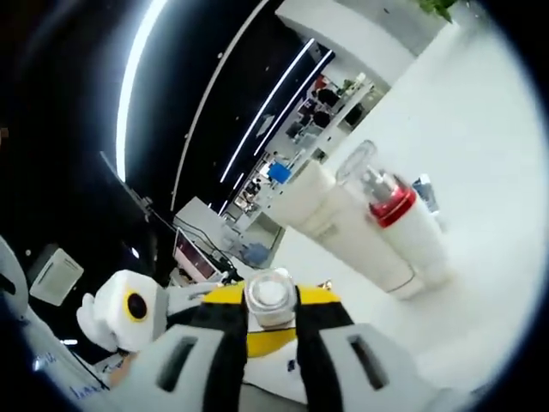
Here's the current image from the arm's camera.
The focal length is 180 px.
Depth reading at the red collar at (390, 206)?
Approximately 0.101 metres.
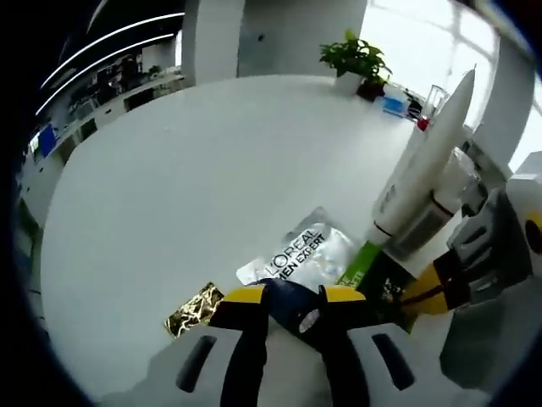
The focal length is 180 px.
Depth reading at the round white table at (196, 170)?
Approximately 0.225 metres.
